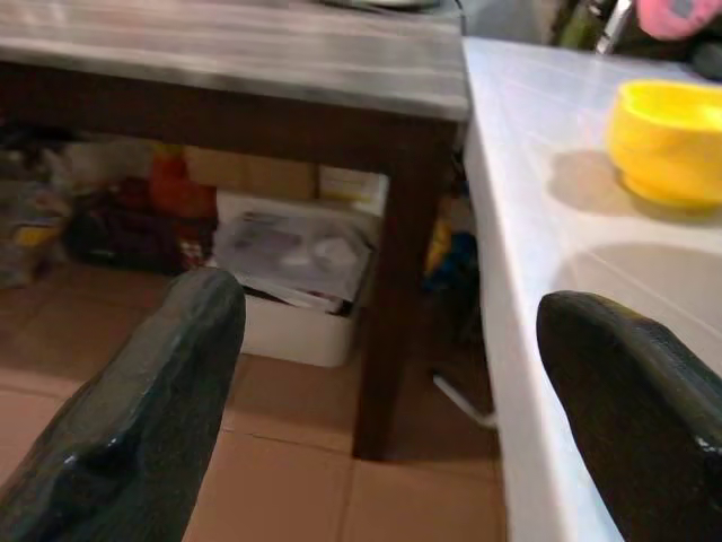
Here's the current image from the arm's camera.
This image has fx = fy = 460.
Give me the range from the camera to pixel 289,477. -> 849 mm.
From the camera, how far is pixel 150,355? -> 66 mm.
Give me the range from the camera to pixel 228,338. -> 86 mm.
